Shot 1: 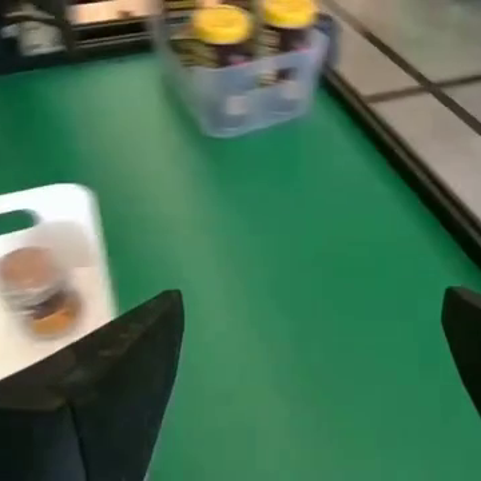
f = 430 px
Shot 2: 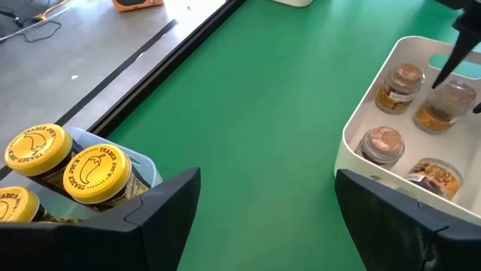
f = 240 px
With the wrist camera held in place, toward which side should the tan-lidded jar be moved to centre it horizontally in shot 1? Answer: Right.
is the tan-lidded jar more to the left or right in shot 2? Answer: Right.
